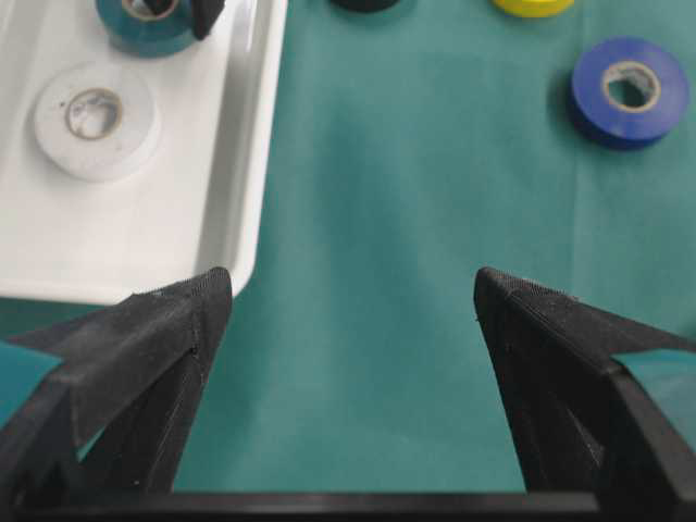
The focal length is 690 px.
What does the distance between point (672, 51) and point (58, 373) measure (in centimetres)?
49.5

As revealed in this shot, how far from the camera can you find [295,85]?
18.50 inches

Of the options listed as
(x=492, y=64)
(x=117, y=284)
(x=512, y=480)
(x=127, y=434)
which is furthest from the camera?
(x=492, y=64)

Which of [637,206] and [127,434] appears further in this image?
[637,206]

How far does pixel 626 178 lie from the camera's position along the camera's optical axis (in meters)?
0.451

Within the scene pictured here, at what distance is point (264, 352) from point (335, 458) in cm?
7.5

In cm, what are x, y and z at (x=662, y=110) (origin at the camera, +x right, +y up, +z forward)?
(20.7, 9.7, 44.7)

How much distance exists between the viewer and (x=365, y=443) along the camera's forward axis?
15.82 inches

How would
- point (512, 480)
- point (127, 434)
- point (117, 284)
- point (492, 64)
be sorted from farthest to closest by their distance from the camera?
1. point (492, 64)
2. point (117, 284)
3. point (512, 480)
4. point (127, 434)

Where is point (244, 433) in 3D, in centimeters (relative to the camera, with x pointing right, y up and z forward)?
(-5.7, -10.1, 40.2)

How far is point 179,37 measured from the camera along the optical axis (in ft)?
1.523

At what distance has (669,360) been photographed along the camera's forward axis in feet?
0.320

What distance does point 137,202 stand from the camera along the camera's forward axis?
44.4 cm

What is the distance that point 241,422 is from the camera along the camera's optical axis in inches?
15.89

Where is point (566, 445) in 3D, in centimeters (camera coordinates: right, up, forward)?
(4.1, -3.4, 12.6)

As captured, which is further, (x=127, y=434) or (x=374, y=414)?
(x=374, y=414)

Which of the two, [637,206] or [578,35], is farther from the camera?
[578,35]

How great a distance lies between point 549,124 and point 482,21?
0.091 meters

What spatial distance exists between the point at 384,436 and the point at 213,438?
0.099 m

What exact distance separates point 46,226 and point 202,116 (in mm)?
124

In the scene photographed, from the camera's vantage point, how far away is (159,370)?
123 mm

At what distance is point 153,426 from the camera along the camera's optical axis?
131 mm

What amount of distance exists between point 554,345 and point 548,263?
1.102 feet
